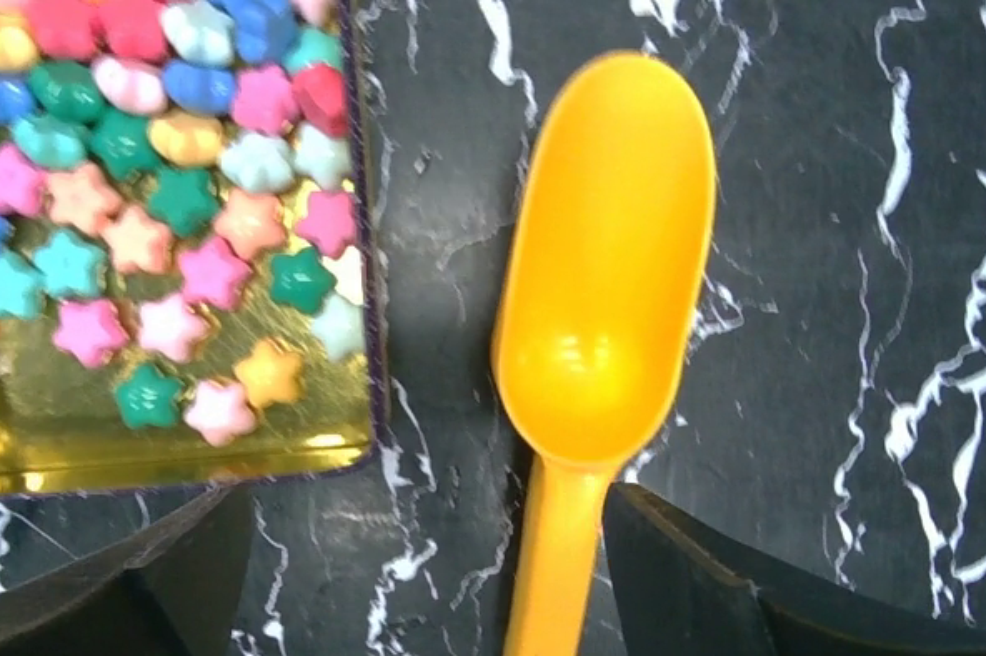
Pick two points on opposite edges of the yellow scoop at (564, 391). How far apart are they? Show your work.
True size ≈ 5.7 cm
Edges: (495, 377), (666, 414)
Size in pixels = sqrt((666 - 495)^2 + (414 - 377)^2) = 175 px
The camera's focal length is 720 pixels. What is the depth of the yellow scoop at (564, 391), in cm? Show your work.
Depth = focal length * true size / size in pixels = 720 * 5.7 / 175 = 23.5 cm
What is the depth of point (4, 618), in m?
0.079
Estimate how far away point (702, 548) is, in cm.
10.3
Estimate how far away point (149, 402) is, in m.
0.251
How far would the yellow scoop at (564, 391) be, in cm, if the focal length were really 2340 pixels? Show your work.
Depth = focal length * true size / size in pixels = 2340 * 5.7 / 175 = 76.2 cm
